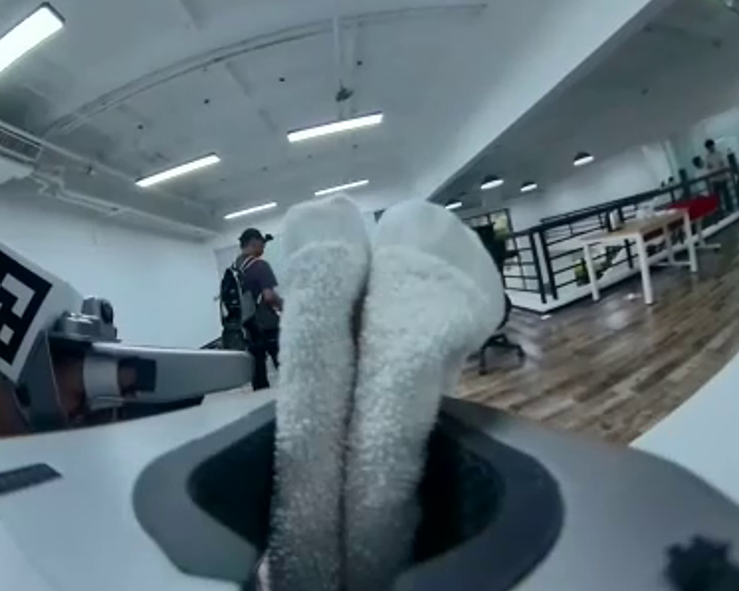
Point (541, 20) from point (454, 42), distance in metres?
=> 1.58m.
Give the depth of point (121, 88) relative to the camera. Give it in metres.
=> 2.06m.
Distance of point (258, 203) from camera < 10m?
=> Yes.
